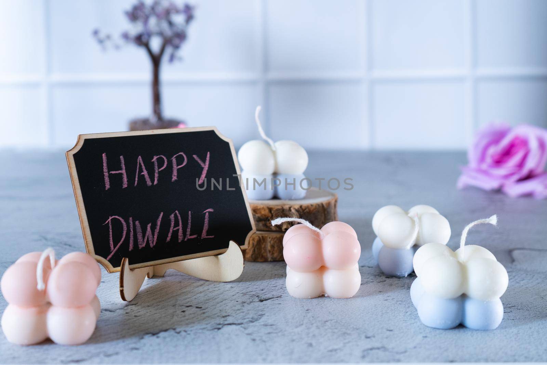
**Question:** the depth at the wooden frame of blackboard in millimetres? No need to be exact.
**Answer:** The picture puts the wooden frame of blackboard at a depth of 415 millimetres.

**Question:** For this image, determine the depth of the cream bubble candle seen at (458, 284). [millimetres] No need to be exact.
**Answer:** The picture puts the cream bubble candle seen at (458, 284) at a depth of 375 millimetres.

**Question:** Let me know the depth of the blackboard sign. [millimetres] No need to be exact.
**Answer:** Seen from the camera, the blackboard sign lies at a depth of 439 millimetres.

**Question:** The pink bubble candle seen at (320, 259) or the wooden log slice seen at (294, 209): which one is nearer the camera?
**Answer:** Weighing the pink bubble candle seen at (320, 259) against the wooden log slice seen at (294, 209) for camera distance, the nearer is the pink bubble candle.

**Question:** Between the cream bubble candle seen at (458, 284) and the wooden log slice seen at (294, 209), what's the distance in millimetres? No need to be exact.
**Answer:** Going straight from the cream bubble candle seen at (458, 284) to the wooden log slice seen at (294, 209) covers 138 millimetres.

**Question:** Distance from the white cotton wick seen at (298, 220) to the pink bubble candle seen at (320, 259) in millimetres? No need to be exact.
**Answer:** Measured point to point, the pink bubble candle seen at (320, 259) and the white cotton wick seen at (298, 220) are 26 millimetres apart.

**Question:** Work out how far the white cotton wick seen at (298, 220) is from the camera's viewpoint. [millimetres] No need to be exact.
**Answer:** The camera depth at the white cotton wick seen at (298, 220) is 431 millimetres.

